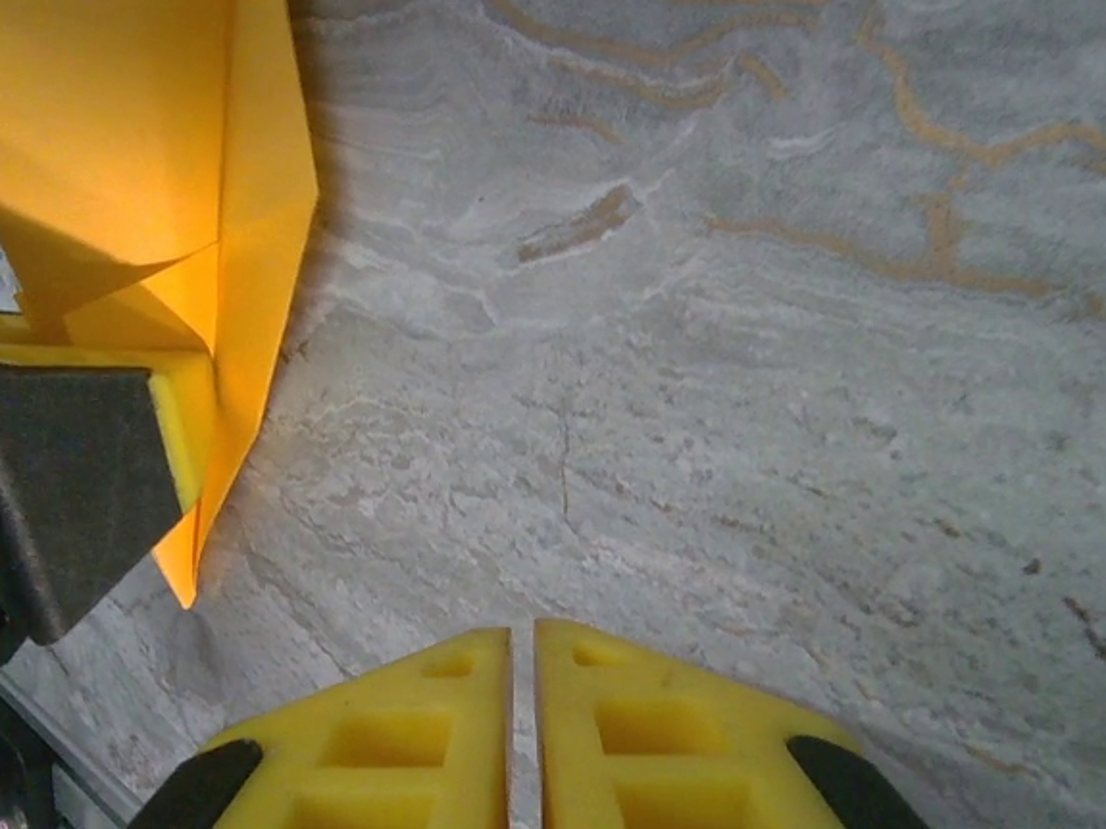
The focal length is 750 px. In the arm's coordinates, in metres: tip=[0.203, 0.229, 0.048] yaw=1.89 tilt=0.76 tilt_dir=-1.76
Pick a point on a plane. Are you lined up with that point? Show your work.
Plane: pixel (93, 106)
Spot straight below the gripper: (662, 578)
Error right in the picture ≈ -0.115 m
Error up in the picture ≈ 0.089 m
Picture right, in the arm's axes = (cos(yaw), sin(yaw)) = (cos(1.89), sin(1.89)) = (-0.314, 0.949)
Picture up, in the arm's axes = (-sin(yaw), cos(yaw)) = (-0.949, -0.314)
Move = error right × picture right + error up × picture up = -0.115 × (-0.314, 0.949) + 0.089 × (-0.949, -0.314) = (-0.048, -0.137) m
Goal = tip + move = (0.203, 0.229) + (-0.048, -0.137) = (0.155, 0.092) m
Distance to move = √((-0.048)² + (-0.137)²) = 0.145 m
Lined up (within 0.02 m)? 0.145 ≥ 0.02, so no
